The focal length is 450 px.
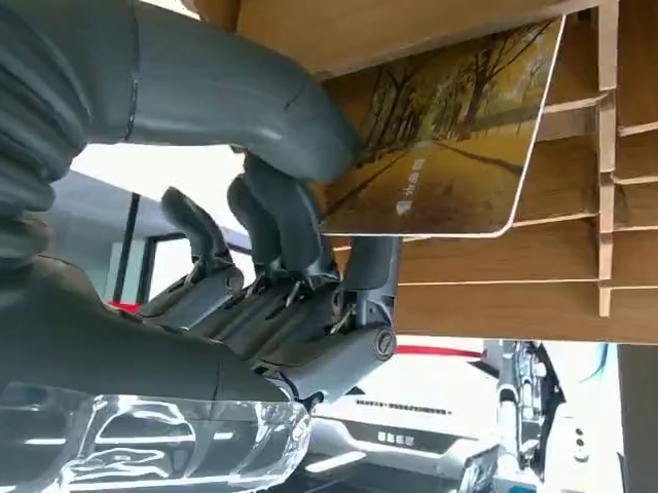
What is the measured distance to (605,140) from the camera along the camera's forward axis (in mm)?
108

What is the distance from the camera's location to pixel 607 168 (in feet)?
0.38

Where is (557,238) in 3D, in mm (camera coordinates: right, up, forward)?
(85, 3, 159)

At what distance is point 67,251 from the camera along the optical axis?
2.89 meters

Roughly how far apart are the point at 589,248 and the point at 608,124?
6.2cm

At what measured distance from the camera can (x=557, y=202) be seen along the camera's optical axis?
136 millimetres

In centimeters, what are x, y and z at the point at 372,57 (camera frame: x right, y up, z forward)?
(1.1, 4.6, 10.7)

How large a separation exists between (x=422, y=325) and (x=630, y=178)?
114 mm

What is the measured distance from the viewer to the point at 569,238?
0.515 feet

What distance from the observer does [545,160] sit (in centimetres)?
14.2

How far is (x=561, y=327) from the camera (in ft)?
0.58

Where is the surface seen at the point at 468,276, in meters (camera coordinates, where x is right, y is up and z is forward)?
(0.055, -0.012, 0.174)

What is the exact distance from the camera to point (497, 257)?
0.557 ft

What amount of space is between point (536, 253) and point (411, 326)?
0.07m

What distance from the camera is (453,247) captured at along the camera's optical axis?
0.592ft

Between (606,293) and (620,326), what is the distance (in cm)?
2.3

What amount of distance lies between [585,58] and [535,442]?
2.09m
